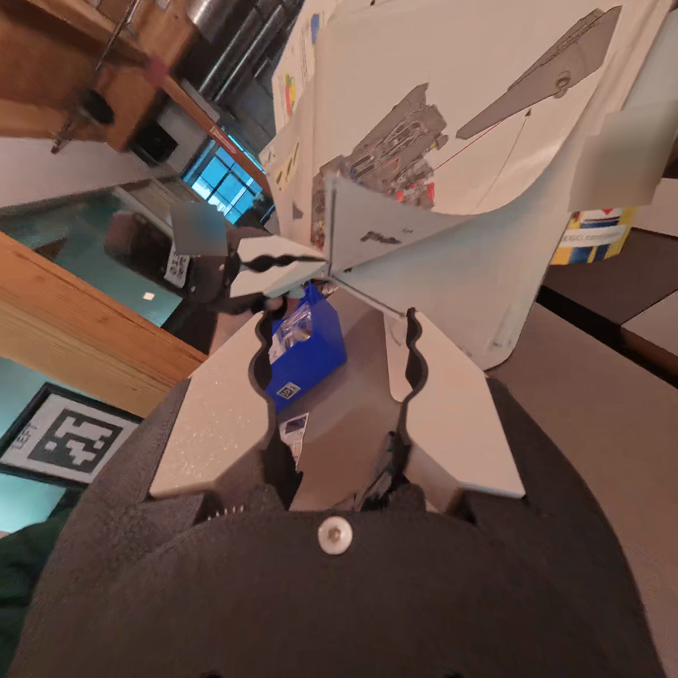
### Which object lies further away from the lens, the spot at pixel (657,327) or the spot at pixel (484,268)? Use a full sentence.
Comparing the spot at pixel (657,327) with the spot at pixel (484,268), the object at greater depth is the spot at pixel (657,327).

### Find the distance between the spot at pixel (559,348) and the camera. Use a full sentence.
Relative to the camera, the spot at pixel (559,348) sits at a depth of 28.4 centimetres.

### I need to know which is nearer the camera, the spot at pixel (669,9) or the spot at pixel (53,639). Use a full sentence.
Depth-wise, of the spot at pixel (669,9) and the spot at pixel (53,639), the nearer is the spot at pixel (53,639).

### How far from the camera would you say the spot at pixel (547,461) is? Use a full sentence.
The image puts the spot at pixel (547,461) at a depth of 6.6 centimetres.

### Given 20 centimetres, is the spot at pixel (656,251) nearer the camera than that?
No.

